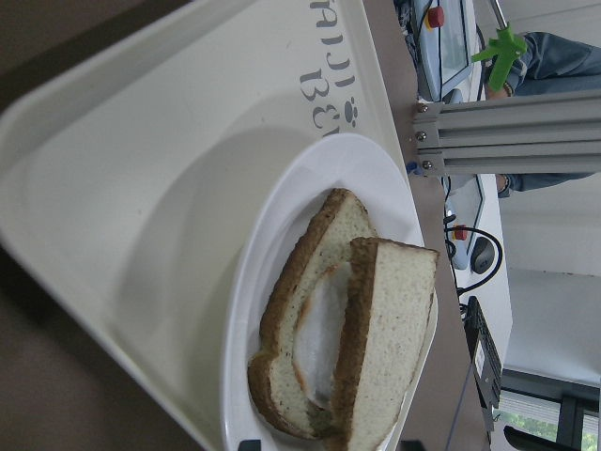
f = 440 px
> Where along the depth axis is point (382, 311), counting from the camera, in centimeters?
Around 25.4 centimeters
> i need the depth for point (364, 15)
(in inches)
Around 11.8 inches
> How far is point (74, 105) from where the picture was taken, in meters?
Around 0.150 meters
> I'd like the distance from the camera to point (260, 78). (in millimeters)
Around 232 millimeters
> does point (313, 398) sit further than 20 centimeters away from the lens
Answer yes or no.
Yes
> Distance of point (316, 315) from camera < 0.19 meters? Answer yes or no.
No
